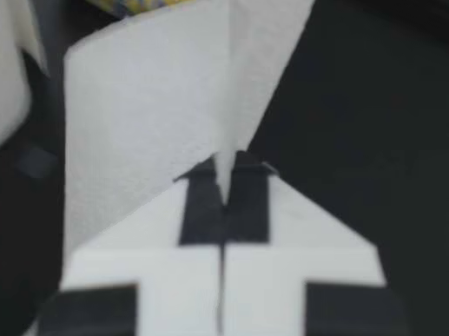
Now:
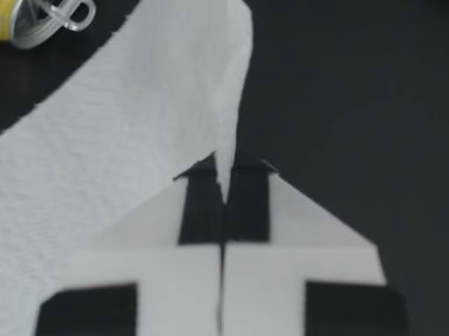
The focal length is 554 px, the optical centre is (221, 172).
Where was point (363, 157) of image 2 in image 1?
[381, 75]
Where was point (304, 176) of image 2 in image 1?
[351, 87]
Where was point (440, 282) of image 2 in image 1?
[445, 131]
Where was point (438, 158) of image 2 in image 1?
[422, 72]
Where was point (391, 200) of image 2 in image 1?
[404, 94]
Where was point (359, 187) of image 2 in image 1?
[384, 89]
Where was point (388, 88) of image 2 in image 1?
[383, 42]
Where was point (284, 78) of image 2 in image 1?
[324, 42]
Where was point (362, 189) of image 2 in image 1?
[386, 90]
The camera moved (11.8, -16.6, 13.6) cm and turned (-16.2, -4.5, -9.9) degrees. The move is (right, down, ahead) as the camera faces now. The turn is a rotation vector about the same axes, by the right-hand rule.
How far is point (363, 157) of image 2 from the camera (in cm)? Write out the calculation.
Same point in image 1: (381, 75)
Lens distortion: small
Corrected for the turn = (381, 75) rotated by (16.2, 4.5, 9.9) degrees = (477, -66)
Disparity in y = -66 − 157 = -223 px
Pixels from centre = -66 − 172 = -238 px
Depth = (focal length × move down − pixels from centre × move ahead) / disparity = (554 × (-16.6) − (-238) × 13.6) / (-223) = (-9196.4 − (-3236.8)) / (-223) = -5959.6 / (-223) = 26.7 cm
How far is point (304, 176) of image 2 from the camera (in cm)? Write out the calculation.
Same point in image 1: (351, 87)
Lens distortion: small
Corrected for the turn = (351, 87) rotated by (16.2, 4.5, 9.9) degrees = (440, -57)
Disparity in y = -57 − 176 = -233 px
Pixels from centre = -57 − 172 = -229 px
Depth = (focal length × move down − pixels from centre × move ahead) / disparity = (554 × (-16.6) − (-229) × 13.6) / (-233) = (-9196.4 − (-3114.4)) / (-233) = -6082 / (-233) = 26.1 cm
